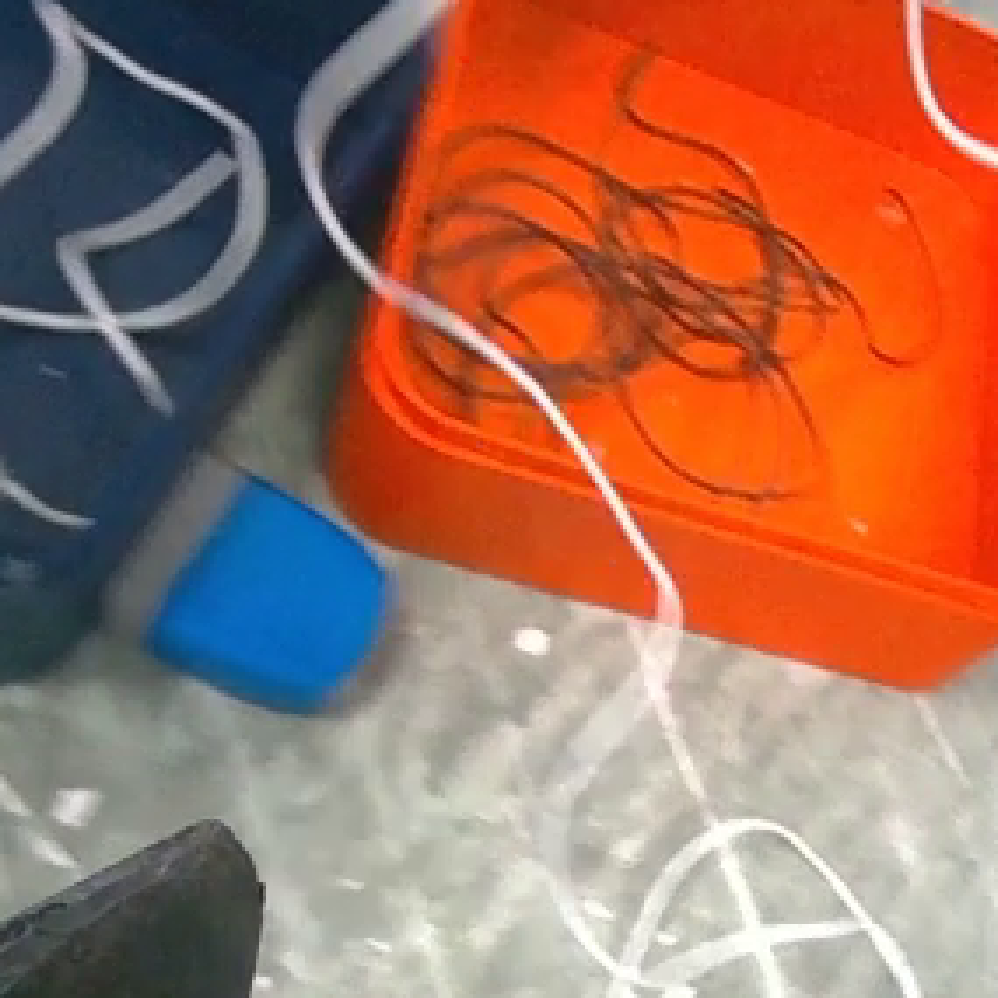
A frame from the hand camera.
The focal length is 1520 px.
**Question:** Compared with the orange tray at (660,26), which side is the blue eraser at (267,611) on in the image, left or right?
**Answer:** Left.

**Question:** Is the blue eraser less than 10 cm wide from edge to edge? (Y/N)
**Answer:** Y.

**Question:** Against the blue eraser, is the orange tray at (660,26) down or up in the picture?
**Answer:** Up.

